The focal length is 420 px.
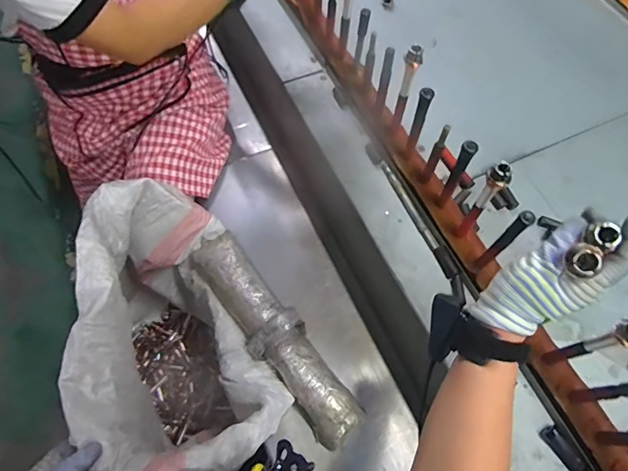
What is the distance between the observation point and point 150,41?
0.63 metres

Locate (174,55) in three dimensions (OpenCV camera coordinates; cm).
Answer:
(-27.0, -34.8, 81.4)

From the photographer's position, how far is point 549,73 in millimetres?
1035

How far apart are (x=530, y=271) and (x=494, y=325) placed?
6.1cm

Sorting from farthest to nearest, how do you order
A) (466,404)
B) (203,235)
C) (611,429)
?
1. (203,235)
2. (611,429)
3. (466,404)

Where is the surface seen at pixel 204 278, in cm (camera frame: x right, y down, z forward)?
(-21.5, 8.5, 83.0)

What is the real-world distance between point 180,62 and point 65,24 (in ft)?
0.92

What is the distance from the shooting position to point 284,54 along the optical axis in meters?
0.86

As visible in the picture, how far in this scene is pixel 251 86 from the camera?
3.444 ft

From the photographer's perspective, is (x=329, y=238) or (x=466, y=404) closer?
(x=466, y=404)

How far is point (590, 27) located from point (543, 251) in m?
0.90

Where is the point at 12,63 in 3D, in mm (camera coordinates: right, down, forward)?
(-1244, -711, 1739)

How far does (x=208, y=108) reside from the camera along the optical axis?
88.7cm

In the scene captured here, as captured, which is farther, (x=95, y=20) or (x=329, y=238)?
(x=329, y=238)

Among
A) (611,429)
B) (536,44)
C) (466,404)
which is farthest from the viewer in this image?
(536,44)

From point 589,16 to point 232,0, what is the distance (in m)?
0.86

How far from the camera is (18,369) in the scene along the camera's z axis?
159.3cm

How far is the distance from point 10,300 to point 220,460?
1.47 m

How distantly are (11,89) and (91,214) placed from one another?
1.57m

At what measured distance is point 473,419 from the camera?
1.309 ft

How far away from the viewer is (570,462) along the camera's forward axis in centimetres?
53.4

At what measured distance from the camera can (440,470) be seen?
15.55 inches

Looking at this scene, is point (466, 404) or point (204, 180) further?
point (204, 180)
